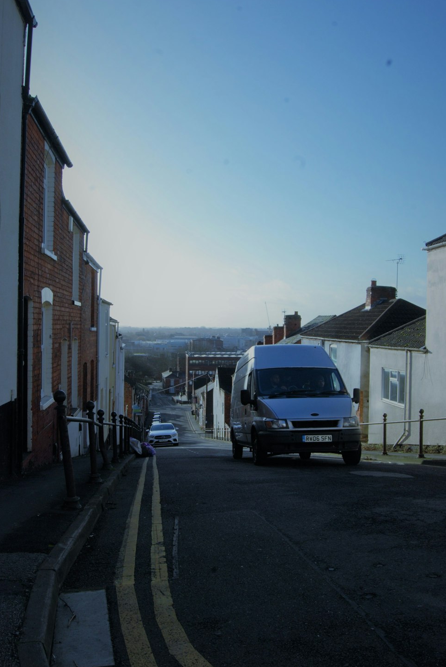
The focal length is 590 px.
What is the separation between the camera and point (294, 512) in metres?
6.63

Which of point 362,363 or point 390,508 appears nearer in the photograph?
point 390,508

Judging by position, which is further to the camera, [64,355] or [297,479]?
[64,355]

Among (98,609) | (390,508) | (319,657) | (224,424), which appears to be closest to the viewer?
(319,657)

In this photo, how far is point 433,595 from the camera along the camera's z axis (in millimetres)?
4114

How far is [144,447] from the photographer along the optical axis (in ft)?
61.6

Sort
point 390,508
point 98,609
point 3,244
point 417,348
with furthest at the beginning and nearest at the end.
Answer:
point 417,348
point 3,244
point 390,508
point 98,609

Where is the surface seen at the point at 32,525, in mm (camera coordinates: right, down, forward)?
(-1808, 1826, 5591)

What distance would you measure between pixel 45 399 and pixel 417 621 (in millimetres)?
9640

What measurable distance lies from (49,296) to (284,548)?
27.5 feet

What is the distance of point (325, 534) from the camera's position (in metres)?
5.65

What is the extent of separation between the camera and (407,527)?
5.81 m

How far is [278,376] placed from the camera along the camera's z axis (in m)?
12.7

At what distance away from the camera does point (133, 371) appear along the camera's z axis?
216 ft

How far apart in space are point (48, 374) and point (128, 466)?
9.26ft

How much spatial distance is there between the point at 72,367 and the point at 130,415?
35663 mm

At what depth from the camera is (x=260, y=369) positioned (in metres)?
12.9

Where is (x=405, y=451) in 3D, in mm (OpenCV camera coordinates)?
(5757, 3736, 18617)

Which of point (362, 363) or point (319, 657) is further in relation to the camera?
point (362, 363)

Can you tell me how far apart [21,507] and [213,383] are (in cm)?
5384

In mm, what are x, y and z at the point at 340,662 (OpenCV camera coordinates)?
(649, 1809, 3253)

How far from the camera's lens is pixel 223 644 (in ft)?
11.6

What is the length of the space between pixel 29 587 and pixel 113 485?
4.68 meters
